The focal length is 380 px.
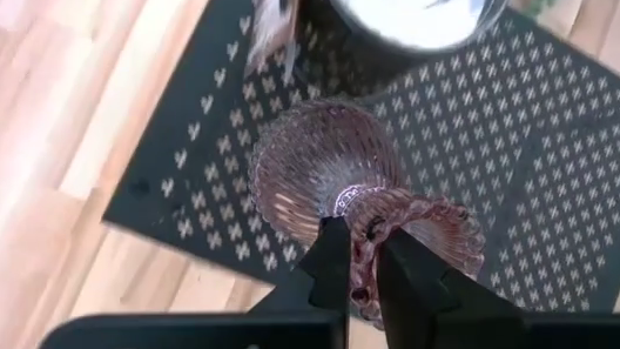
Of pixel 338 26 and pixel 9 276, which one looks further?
pixel 9 276

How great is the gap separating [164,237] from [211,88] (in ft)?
0.265

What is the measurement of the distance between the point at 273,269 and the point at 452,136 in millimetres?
132

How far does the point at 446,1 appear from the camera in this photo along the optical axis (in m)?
0.134

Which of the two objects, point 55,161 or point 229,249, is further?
point 55,161

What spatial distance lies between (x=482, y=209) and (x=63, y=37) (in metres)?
0.343

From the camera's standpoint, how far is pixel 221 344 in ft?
0.118

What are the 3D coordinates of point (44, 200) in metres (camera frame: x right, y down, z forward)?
(-0.211, 0.021, 0.311)

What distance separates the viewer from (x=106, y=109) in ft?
1.049

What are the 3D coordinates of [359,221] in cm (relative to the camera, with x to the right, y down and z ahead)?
(1.4, 1.3, 10.5)

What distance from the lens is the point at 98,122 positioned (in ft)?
1.044

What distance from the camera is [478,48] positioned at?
231 millimetres

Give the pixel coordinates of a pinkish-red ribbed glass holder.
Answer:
[338, 182]

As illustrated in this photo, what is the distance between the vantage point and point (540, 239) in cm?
23.9

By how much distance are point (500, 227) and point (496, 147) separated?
5.1 cm

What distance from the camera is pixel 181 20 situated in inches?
13.02

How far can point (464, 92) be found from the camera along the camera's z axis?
0.230 m

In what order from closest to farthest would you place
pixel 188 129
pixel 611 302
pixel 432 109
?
pixel 188 129
pixel 432 109
pixel 611 302
